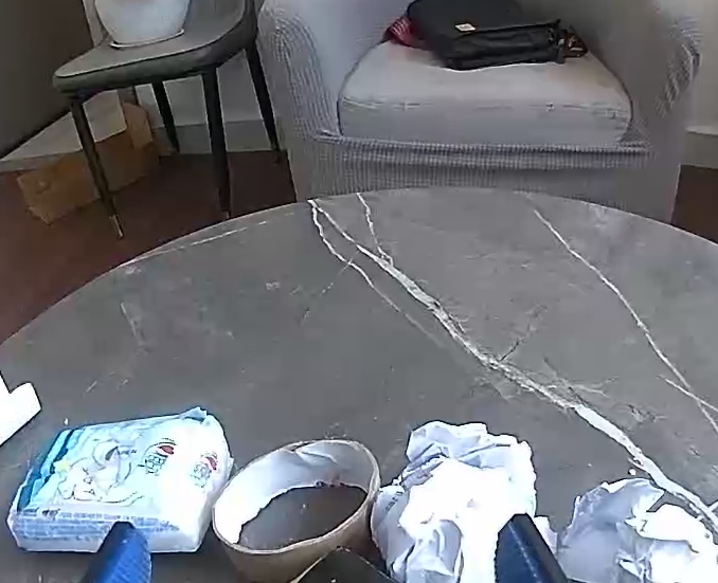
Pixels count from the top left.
[INFO] the blue-white tissue pack camera distance (metres): 0.198
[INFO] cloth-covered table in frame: no
[INFO] measured depth of the surface at [701, 380] (metres): 0.244
